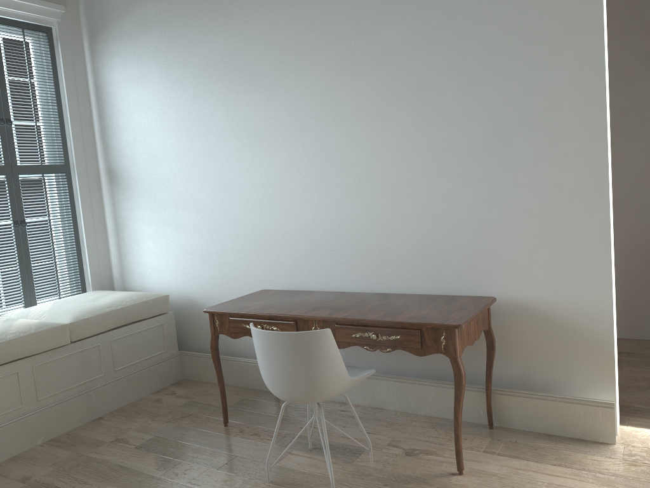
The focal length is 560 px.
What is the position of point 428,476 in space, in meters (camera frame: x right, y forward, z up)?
(0.44, 2.41, -0.99)

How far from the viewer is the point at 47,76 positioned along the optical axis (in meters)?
3.97

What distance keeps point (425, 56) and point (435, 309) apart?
1.27 m

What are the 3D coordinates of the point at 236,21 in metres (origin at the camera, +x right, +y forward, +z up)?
(-0.54, 3.43, 1.35)

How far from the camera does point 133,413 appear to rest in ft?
11.2

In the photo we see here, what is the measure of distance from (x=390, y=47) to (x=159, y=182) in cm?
192

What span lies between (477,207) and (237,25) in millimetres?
1840

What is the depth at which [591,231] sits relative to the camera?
8.39ft

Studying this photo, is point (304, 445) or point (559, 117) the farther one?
point (304, 445)

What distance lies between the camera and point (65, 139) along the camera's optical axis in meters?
4.06

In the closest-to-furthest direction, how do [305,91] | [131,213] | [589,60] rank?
[589,60] < [305,91] < [131,213]

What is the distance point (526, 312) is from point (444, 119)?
104cm

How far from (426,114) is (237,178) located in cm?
132

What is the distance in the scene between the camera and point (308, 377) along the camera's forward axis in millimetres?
2240

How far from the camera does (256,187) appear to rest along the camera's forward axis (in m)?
3.53

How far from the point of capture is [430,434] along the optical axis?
278 cm

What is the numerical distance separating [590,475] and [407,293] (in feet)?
3.80

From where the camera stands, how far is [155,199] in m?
4.02

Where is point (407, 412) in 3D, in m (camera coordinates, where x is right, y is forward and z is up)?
(0.45, 3.07, -0.92)

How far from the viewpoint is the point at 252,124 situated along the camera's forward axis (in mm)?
3475

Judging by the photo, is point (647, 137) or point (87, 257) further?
point (87, 257)

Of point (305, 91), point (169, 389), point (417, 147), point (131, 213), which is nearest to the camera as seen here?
point (417, 147)

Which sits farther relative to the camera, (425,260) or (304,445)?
(425,260)
